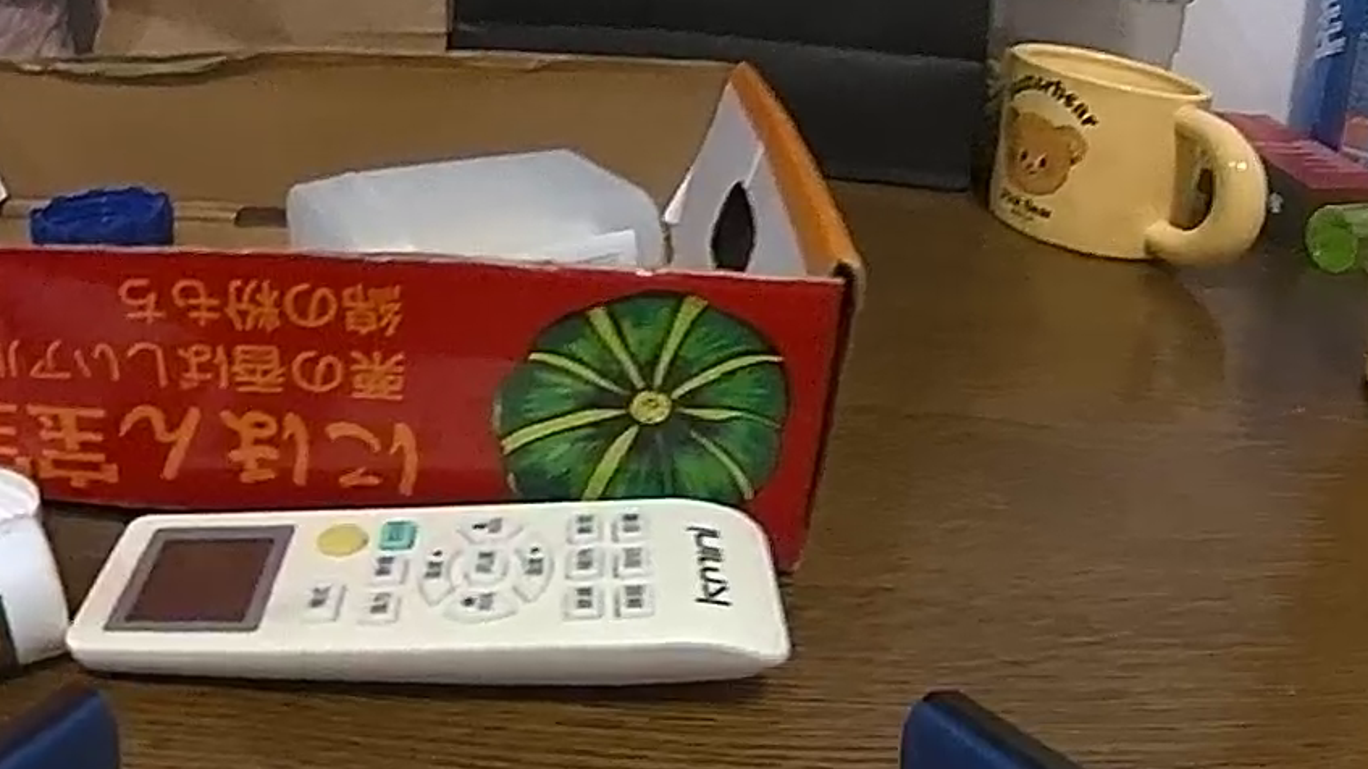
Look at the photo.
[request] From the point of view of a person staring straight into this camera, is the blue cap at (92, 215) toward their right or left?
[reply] right
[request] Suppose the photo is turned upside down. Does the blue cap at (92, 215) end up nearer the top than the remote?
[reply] no
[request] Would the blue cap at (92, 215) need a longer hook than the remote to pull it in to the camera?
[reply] yes
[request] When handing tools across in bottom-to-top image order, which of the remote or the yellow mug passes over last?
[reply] the yellow mug
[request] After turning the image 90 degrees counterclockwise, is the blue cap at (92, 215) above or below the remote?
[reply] below
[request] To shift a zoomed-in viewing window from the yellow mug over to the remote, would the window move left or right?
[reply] left
